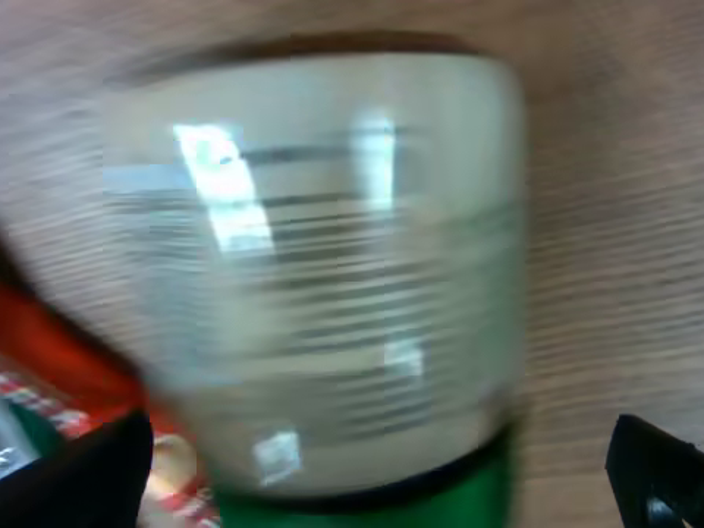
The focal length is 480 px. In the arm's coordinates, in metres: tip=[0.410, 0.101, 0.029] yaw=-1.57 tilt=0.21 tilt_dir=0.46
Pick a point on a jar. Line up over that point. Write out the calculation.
Jar: pixel (327, 264)
Going straight down, the gripper lands at: (391, 363)
Error right in the picture ≈ -0.017 m
Error up in the picture ≈ 0.027 m
Picture right, in the arm's axes = (cos(yaw), sin(yaw)) = (cos(-1.57), sin(-1.57)) = (0.001, -1.000)
Picture up, in the arm's axes = (-sin(yaw), cos(yaw)) = (1.000, 0.001)
Move = error right * picture right + error up * picture up = -0.017 * (0.001, -1.000) + 0.027 * (1.000, 0.001) = (0.027, 0.017) m
Goal = tip + move = (0.410, 0.101) + (0.027, 0.017) = (0.437, 0.118) m
Distance to move = sqrt(0.027^2 + 0.017^2) = 0.032 m
Lined up to begin with (within 0.02 m)? 0.032 >= 0.02, so no
